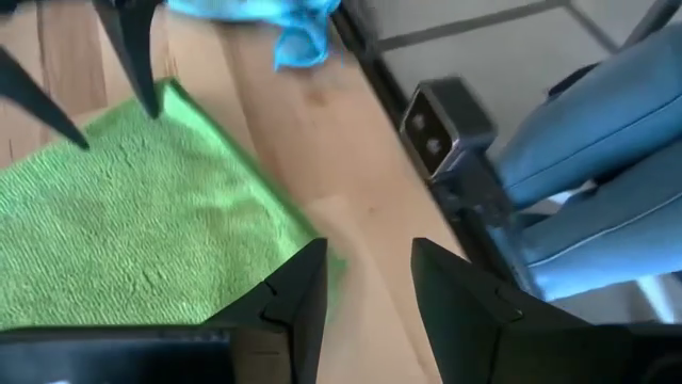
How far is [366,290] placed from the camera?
195 millimetres

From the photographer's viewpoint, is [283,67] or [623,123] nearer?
[283,67]

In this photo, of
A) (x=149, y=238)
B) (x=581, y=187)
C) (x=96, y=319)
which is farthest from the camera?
(x=581, y=187)

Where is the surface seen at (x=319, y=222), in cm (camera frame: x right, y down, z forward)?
(-1.5, 1.7, 21.1)

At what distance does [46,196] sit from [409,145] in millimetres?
230

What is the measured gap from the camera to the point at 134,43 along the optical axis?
0.17 metres

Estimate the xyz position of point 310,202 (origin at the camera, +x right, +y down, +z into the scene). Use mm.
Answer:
(-21, 4, 218)

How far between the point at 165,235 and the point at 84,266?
46 millimetres

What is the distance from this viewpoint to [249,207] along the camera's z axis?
21.5 cm

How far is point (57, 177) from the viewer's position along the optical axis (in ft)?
0.71

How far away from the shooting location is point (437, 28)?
4.707ft

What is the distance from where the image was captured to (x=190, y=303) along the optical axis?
0.19 metres

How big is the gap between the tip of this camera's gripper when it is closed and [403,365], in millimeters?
100

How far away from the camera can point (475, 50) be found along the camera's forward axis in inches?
54.48

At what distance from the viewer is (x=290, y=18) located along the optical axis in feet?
0.83

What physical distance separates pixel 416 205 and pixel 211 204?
12.8 cm

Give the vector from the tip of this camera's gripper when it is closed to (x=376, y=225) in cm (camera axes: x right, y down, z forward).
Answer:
(1.0, 0.0, 10.3)

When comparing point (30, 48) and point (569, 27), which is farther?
point (569, 27)

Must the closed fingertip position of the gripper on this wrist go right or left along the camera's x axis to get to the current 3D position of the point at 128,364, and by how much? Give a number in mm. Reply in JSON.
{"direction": "left", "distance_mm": 32}

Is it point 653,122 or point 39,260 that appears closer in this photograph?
point 39,260

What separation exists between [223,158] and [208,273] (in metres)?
0.08

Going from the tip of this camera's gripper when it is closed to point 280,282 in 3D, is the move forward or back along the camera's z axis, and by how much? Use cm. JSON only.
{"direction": "back", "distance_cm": 3.6}

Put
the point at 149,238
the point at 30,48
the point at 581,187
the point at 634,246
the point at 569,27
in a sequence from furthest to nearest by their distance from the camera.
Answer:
the point at 569,27 → the point at 581,187 → the point at 634,246 → the point at 30,48 → the point at 149,238

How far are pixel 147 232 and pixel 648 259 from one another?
53.1cm

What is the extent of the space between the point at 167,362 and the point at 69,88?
29.7cm

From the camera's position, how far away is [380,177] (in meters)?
0.23

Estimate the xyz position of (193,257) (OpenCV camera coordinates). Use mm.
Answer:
(-87, 36, 199)
